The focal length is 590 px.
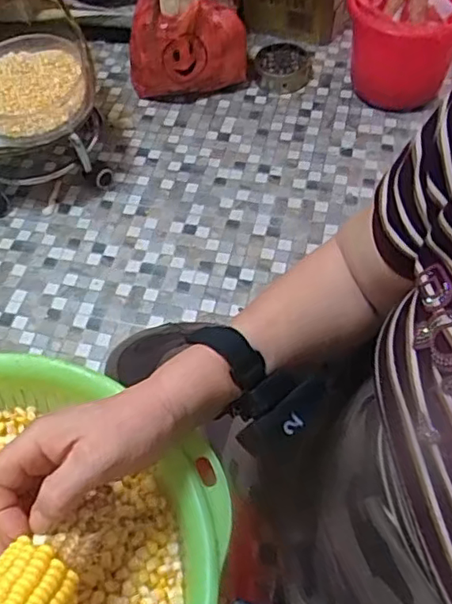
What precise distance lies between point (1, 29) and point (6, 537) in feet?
4.623

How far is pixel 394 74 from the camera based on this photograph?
1.290 meters

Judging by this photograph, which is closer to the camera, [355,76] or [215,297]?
[215,297]

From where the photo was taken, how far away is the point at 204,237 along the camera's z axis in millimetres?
1242

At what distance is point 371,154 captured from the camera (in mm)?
1301

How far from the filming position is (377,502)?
416mm

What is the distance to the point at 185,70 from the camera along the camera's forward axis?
1.336 metres

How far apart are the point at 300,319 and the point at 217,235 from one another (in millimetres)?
822

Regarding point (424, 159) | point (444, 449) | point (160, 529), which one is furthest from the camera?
point (160, 529)

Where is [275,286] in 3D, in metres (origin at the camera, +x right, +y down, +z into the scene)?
(0.038, -0.012, 0.452)

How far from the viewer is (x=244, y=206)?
4.172 feet

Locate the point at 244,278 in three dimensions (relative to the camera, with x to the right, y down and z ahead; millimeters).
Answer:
(38, -47, 1175)

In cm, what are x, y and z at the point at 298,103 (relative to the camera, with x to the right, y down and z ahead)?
(17.3, -47.7, 140.7)

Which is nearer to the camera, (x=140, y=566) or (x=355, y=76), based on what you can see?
(x=140, y=566)

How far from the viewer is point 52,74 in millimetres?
1166

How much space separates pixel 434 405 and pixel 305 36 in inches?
53.34

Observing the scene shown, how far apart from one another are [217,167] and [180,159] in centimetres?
8.9

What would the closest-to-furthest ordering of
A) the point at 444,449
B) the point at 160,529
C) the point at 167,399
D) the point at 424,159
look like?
the point at 444,449, the point at 424,159, the point at 167,399, the point at 160,529

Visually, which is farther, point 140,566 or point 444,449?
point 140,566

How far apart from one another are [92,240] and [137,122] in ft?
1.170

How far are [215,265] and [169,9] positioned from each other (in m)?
0.571

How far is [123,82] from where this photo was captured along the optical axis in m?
1.508

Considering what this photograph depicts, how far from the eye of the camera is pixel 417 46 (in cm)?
124.4
